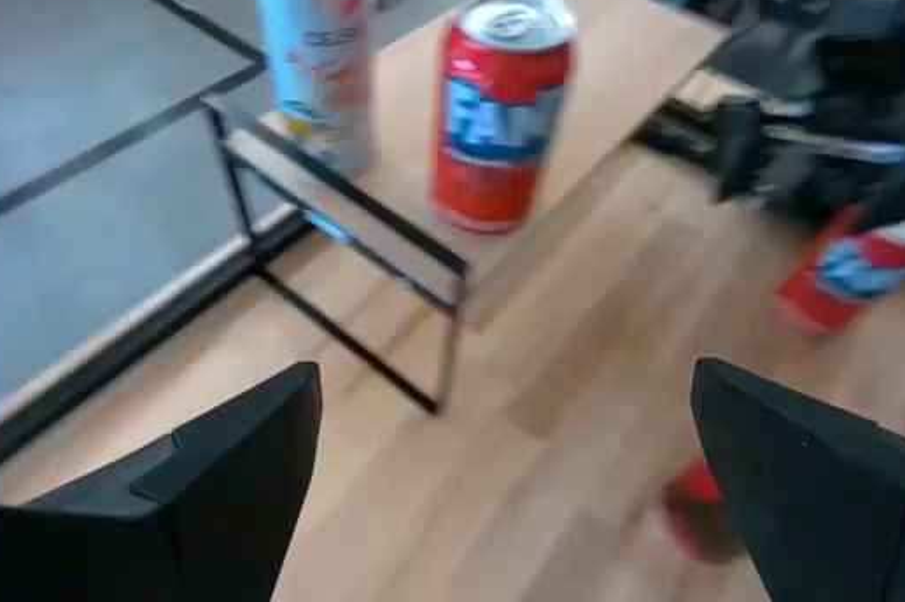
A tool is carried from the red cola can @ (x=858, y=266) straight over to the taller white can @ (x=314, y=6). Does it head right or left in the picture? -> left
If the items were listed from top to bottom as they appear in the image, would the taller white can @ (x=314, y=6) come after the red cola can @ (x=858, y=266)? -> no
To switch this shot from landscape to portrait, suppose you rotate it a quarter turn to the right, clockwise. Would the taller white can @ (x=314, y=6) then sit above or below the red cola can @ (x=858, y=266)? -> above
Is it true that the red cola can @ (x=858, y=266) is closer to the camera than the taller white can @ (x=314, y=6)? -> no
